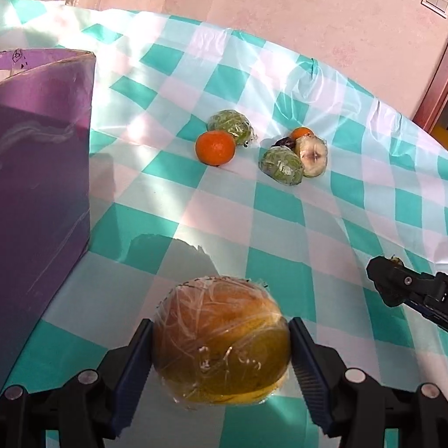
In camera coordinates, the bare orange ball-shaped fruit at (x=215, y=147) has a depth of 27.7 cm.
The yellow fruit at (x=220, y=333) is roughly 5.3 cm across.
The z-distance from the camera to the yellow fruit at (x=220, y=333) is 9.3 cm.
